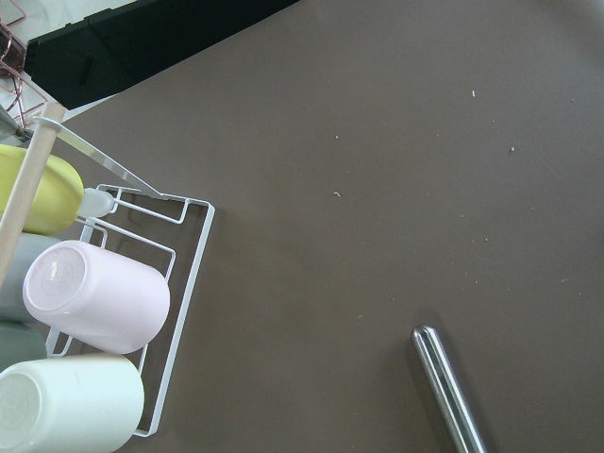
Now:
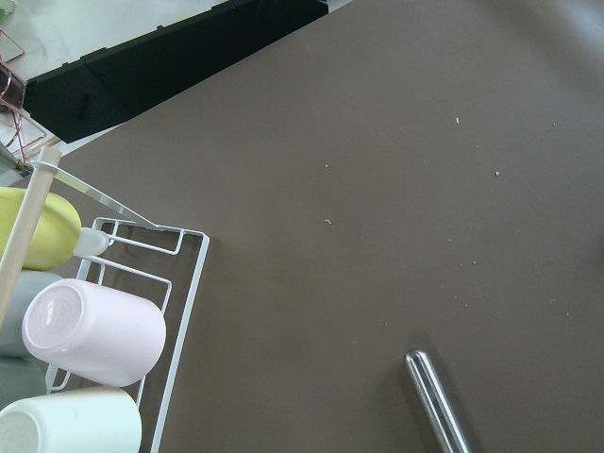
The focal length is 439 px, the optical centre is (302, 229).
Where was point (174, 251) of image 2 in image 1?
[178, 220]
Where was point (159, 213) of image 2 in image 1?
[164, 182]
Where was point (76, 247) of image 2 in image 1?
[79, 211]
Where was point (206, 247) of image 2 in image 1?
[211, 218]
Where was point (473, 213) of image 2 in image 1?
[486, 189]
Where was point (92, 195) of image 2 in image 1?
[96, 158]
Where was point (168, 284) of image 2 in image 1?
[172, 253]
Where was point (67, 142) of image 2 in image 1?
[68, 108]
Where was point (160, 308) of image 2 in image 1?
[164, 276]
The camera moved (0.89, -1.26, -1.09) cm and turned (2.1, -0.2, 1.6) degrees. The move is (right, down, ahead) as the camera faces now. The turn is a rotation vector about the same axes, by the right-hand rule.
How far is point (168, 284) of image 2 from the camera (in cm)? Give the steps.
Same point in image 1: (172, 253)
Lens distortion: small
Corrected for the turn = (172, 253) rotated by (-2.1, 0.2, -1.6) degrees = (174, 273)
Parallax in y = 273 - 284 = -11 px
Pixels from centre = 273 - 229 = 44 px
Depth = (focal length × move down - pixels from centre × move ahead) / parallax = (439 × (-1.26) - 44 × (-1.09)) / (-11) = (-553.14 - (-47.96)) / (-11) = -505.18 / (-11) = 45.9 cm
